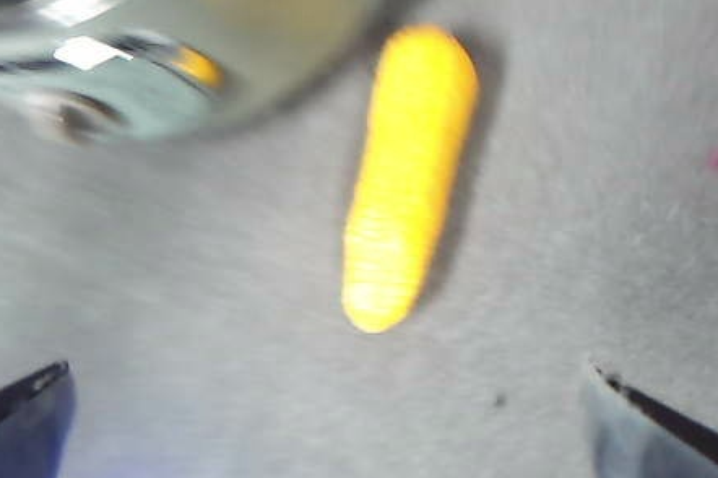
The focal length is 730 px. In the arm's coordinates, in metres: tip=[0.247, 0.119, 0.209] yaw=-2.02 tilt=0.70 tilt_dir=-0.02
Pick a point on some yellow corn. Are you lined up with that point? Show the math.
Yellow corn: at (428, 88)
Going straight down, the gripper lands at: (485, 412)
Gap right in the picture ≈ -0.014 m
Gap up in the picture ≈ 0.132 m
Picture right, in the arm's axes = (cos(yaw), sin(yaw)) = (cos(-2.02), sin(-2.02)) = (-0.434, -0.901)
Picture up, in the arm's axes = (-sin(yaw), cos(yaw)) = (0.901, -0.434)
Move = gap right × picture right + gap up × picture up = -0.014 × (-0.434, -0.901) + 0.132 × (0.901, -0.434) = (0.125, -0.045) m
Target = tip + move = (0.247, 0.119) + (0.125, -0.045) = (0.372, 0.074) m
Distance to move = √(0.125² + (-0.045)²) = 0.133 m
Lined up (within 0.02 m)? 0.133 ≥ 0.02, so no
